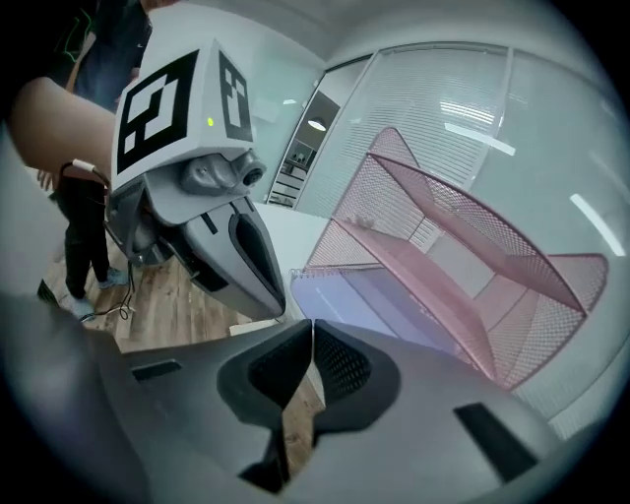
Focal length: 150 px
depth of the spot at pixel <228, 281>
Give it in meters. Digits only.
0.085

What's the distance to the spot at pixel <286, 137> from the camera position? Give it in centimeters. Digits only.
164.2

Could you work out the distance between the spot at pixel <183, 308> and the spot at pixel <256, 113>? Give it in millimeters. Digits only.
2002

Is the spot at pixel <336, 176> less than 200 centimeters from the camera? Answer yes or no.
yes

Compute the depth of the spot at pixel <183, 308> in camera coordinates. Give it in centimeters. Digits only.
71.1

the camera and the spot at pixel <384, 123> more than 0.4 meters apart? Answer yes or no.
yes

